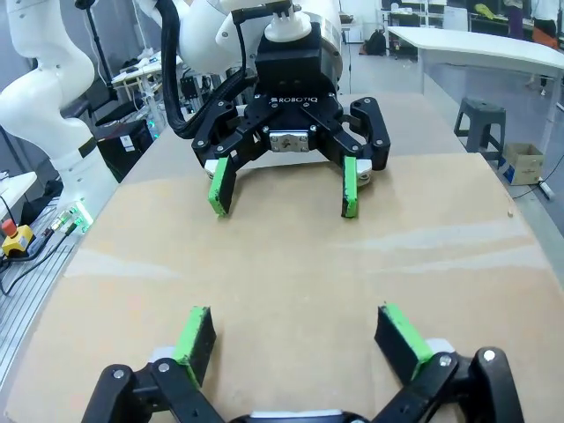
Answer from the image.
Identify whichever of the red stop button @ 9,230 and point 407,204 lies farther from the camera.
the red stop button @ 9,230
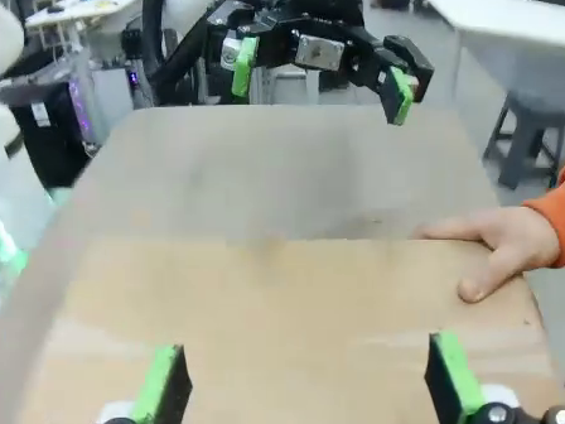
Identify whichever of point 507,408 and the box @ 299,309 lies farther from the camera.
the box @ 299,309
